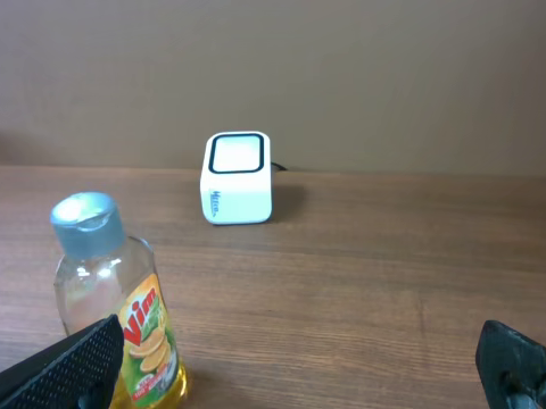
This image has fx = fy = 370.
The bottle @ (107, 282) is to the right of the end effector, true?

Nope.

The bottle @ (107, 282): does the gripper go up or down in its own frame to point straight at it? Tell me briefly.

You'd move down.

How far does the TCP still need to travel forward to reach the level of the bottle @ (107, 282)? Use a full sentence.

The forward offset of the bottle @ (107, 282) from the gripper's fingertips along the tool axis is 0.089 m.

